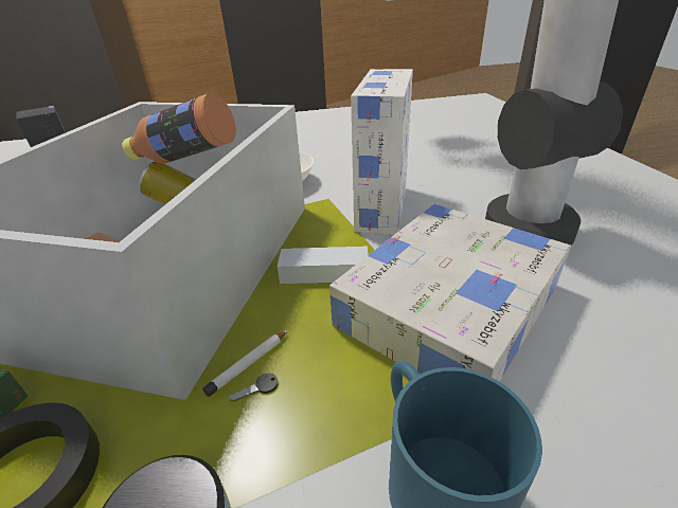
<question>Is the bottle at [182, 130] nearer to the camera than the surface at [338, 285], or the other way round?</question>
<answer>The surface at [338, 285] is the nearer one.</answer>
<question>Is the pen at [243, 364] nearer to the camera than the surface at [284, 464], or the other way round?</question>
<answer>The surface at [284, 464] is the nearer one.</answer>
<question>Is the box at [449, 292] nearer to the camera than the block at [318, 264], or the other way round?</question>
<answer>The box is the nearer one.</answer>
